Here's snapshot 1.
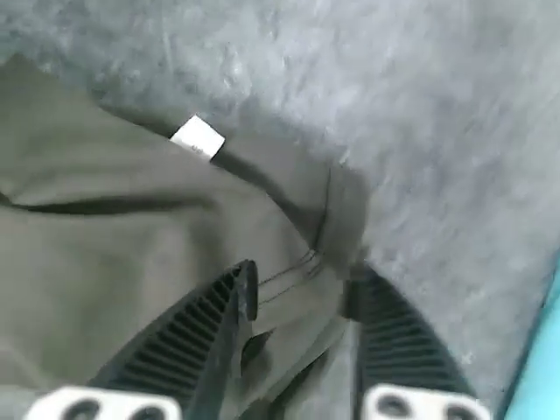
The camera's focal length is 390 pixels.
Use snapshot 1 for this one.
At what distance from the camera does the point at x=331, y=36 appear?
The depth is 0.182m.
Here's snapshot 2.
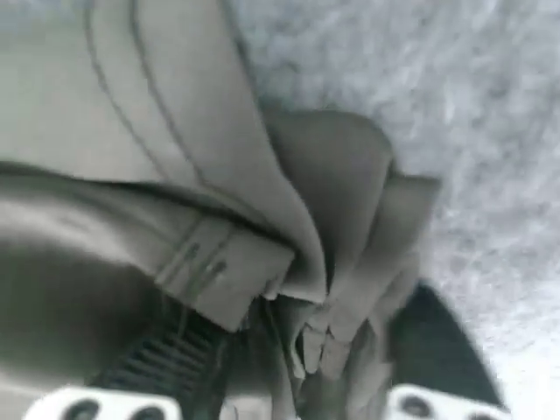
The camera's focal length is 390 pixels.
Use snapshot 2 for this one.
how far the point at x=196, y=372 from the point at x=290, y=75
They're about 0.066m apart.
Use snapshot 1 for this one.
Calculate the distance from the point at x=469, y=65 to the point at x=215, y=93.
About 0.123m, straight-line.
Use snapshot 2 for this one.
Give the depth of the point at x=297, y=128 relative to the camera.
0.086m.
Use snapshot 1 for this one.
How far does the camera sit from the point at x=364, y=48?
Roughly 0.185m from the viewpoint.
